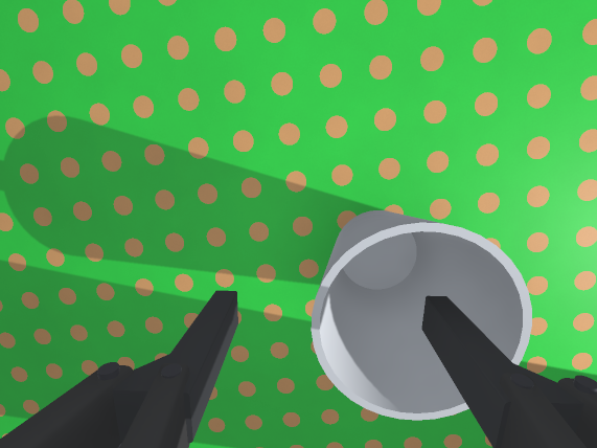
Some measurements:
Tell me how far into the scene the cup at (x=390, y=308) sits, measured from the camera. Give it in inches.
7.3 in.

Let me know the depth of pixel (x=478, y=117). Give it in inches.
7.3 in.

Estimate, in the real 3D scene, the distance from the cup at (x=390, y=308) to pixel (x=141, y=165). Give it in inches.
6.8 in.

